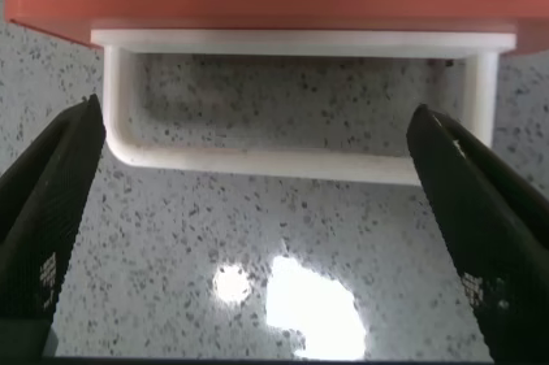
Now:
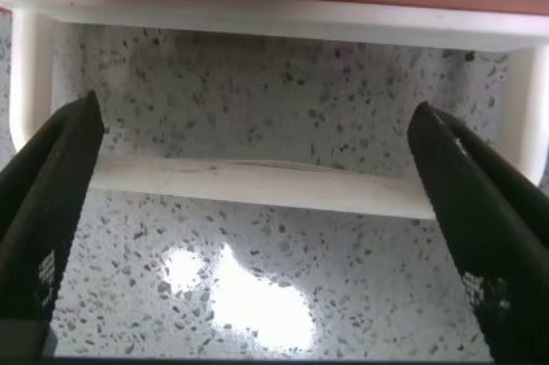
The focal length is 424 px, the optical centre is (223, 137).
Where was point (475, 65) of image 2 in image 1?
[454, 70]
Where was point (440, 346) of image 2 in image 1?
[439, 300]
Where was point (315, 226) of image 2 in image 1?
[330, 203]
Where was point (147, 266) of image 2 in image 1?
[200, 237]
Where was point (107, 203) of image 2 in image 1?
[168, 188]
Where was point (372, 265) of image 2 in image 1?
[379, 233]
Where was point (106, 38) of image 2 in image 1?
[164, 63]
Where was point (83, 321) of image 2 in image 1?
[151, 281]
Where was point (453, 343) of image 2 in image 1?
[451, 298]
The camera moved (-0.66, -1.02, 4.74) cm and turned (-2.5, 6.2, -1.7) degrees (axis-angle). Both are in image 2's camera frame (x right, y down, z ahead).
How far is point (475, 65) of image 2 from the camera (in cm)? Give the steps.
Match in image 1: (454, 70)
Lens distortion: small
Corrected for the turn = (454, 70) rotated by (2.5, -6.2, 1.7) degrees = (401, 61)
Disparity in x = 401 - 475 = -74 px
Pixels from centre = 401 - 223 = 178 px
Depth = (focal length × move right - pixels from centre × move ahead) / disparity = (424 × (-0.66) - 178 × 4.74) / (-74) = (-279.84 - 843.72) / (-74) = -1123.56 / (-74) = 15.2 cm
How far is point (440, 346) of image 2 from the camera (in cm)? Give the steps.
Match in image 1: (439, 300)
Lens distortion: small
Corrected for the turn = (439, 300) rotated by (2.5, -6.2, 1.7) degrees = (377, 277)
Disparity in y = 277 - 346 = -69 px
Pixels from centre = 277 - 137 = 140 px
Depth = (focal length × move down - pixels from centre × move ahead) / disparity = (424 × (-1.02) - 140 × 4.74) / (-69) = (-432.48 - 663.6) / (-69) = -1096.08 / (-69) = 15.9 cm
